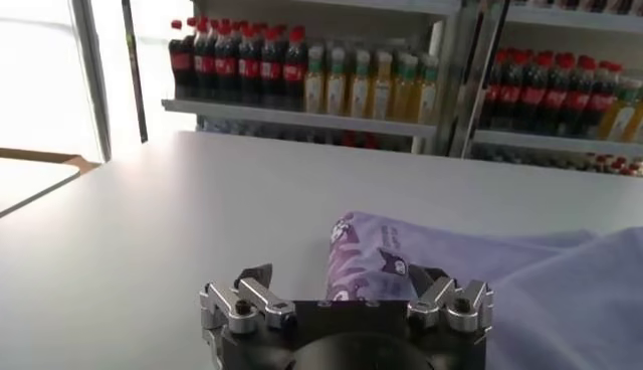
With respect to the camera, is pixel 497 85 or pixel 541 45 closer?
pixel 497 85

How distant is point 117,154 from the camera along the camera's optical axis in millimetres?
1865

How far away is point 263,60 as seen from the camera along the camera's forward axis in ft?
3.322

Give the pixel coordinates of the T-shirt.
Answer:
(442, 263)

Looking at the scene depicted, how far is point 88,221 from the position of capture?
0.302 metres

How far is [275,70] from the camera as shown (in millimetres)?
1026

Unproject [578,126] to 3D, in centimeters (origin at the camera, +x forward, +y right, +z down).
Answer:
(107.3, 83.4, -20.3)

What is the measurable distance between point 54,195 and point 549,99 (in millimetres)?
1241

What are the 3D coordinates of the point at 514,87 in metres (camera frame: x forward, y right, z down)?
(1.024, 0.596, -0.313)

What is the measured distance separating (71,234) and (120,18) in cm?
171.3

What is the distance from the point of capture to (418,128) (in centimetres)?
105.1

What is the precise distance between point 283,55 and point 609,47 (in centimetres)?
128.0

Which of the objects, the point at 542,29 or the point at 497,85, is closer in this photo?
the point at 497,85

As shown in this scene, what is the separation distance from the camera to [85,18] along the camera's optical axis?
155.7cm

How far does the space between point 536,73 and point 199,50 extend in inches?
40.99

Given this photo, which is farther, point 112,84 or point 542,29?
point 112,84

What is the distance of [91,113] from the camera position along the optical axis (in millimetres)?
1752

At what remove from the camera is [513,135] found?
1049mm
